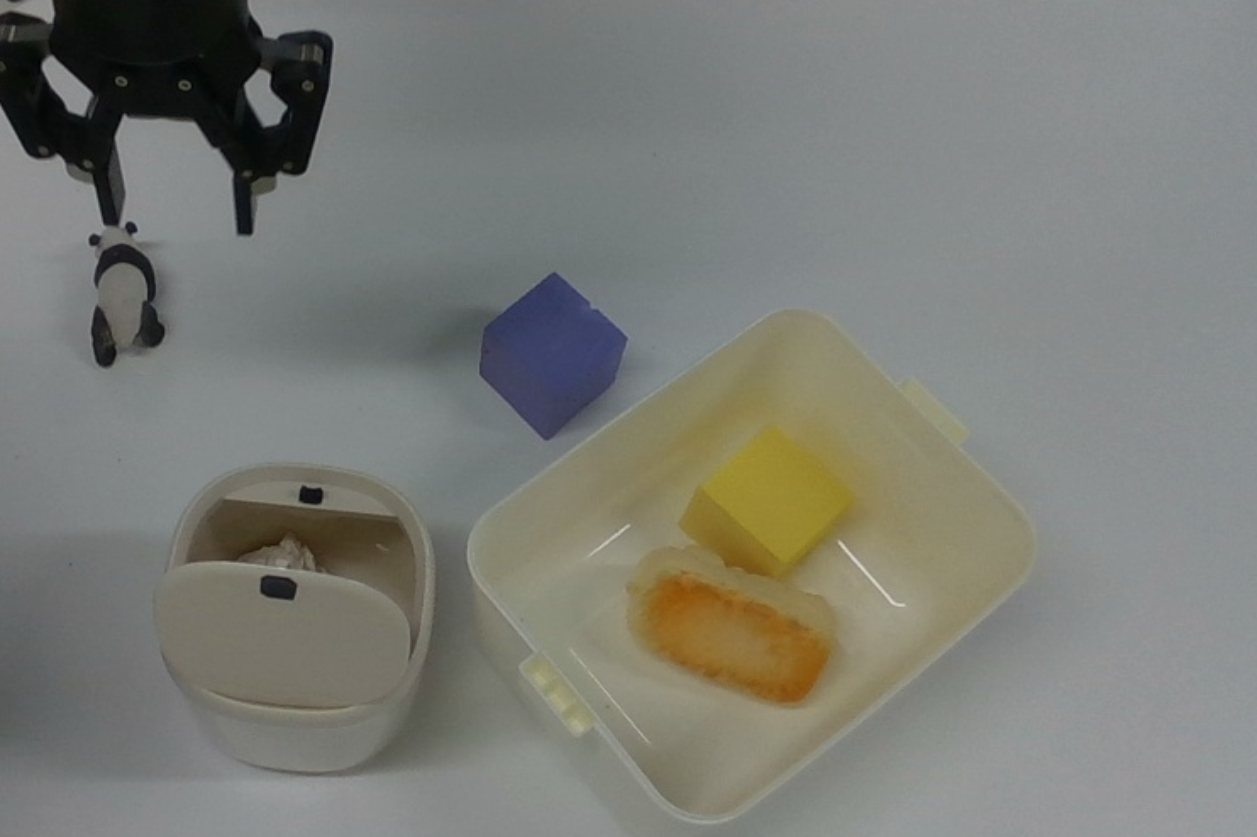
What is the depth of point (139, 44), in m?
0.562
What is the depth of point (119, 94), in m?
0.608
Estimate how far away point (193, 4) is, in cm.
55.3
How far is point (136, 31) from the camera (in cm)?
55.7
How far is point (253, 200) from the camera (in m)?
0.676
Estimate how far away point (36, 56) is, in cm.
61.5
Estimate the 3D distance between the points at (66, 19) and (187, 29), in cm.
4.7
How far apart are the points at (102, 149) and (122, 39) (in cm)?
9.3
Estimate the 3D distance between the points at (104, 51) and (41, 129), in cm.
8.2
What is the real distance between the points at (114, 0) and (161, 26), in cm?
1.9
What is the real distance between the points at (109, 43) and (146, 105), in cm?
6.3
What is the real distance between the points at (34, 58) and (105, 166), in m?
0.065
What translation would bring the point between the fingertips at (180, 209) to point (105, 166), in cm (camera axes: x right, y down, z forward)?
-2.8, -1.4, -2.9
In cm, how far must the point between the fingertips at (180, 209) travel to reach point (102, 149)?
5.8
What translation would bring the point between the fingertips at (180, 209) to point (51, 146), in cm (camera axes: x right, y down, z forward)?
-4.8, -2.0, -4.8
